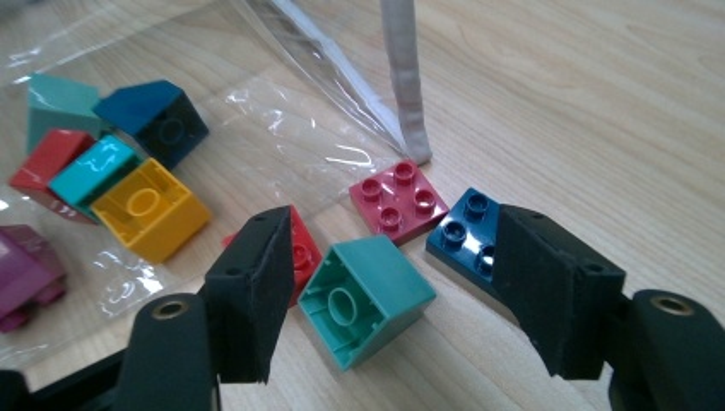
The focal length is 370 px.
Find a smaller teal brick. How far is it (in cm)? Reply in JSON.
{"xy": [100, 168], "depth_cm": 15.2}
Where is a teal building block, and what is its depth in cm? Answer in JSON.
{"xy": [366, 297], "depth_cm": 12.4}
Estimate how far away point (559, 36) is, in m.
0.209
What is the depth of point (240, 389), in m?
0.134
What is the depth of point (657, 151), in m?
0.166
